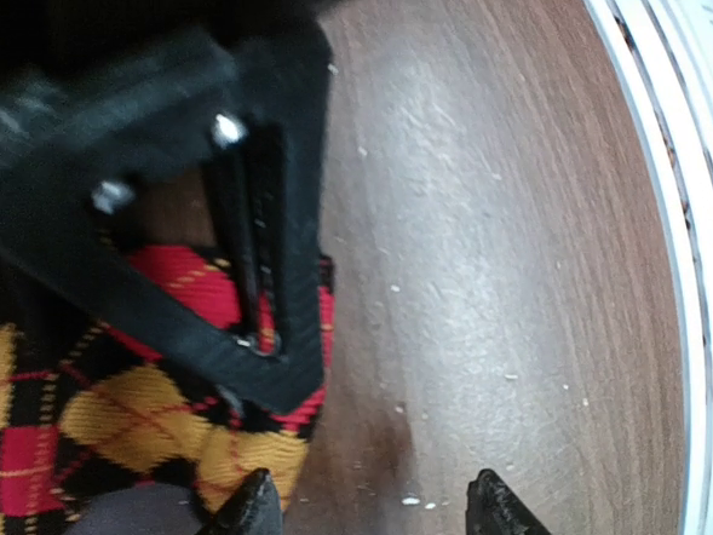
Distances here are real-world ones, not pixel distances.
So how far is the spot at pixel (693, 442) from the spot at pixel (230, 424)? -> It's about 0.190 meters.
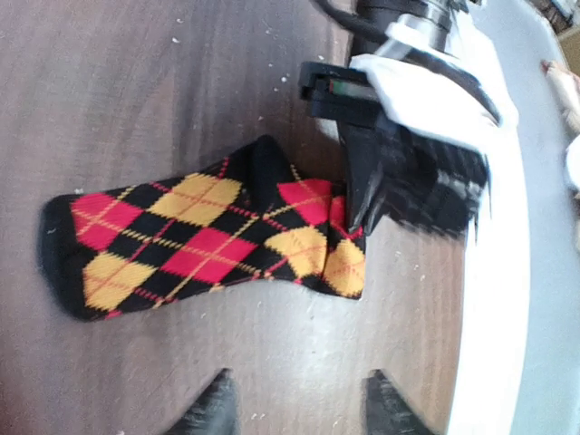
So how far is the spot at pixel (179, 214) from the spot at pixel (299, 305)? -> It's about 0.097 meters.
